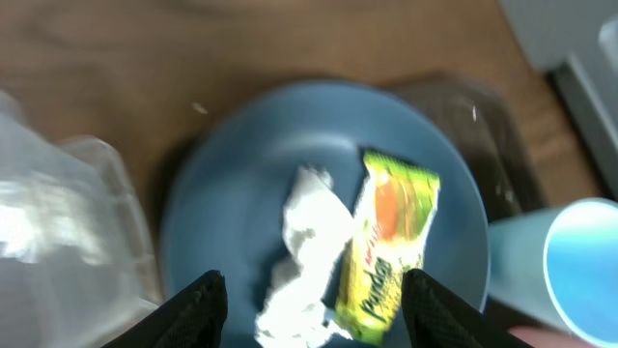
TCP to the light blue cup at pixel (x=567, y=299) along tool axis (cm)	6.9
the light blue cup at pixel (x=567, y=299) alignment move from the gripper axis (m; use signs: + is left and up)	(-0.160, -0.083)
